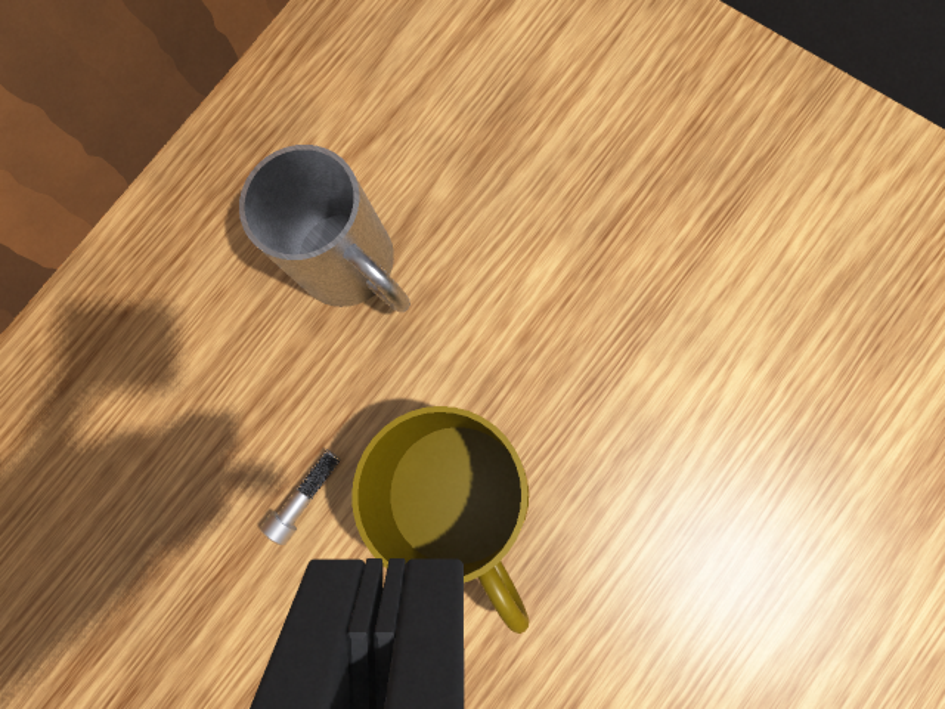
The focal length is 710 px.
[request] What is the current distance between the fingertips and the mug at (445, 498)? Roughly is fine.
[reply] Around 13 in
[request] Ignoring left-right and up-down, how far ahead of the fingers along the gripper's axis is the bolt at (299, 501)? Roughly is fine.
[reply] Around 12 in
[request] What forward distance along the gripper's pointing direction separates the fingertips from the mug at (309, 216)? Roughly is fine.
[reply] Around 15 in
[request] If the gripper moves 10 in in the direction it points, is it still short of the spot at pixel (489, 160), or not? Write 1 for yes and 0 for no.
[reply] 1
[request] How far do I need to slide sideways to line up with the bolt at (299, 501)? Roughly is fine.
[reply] Left by 3 in
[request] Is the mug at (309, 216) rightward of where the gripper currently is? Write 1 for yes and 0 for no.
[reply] 0
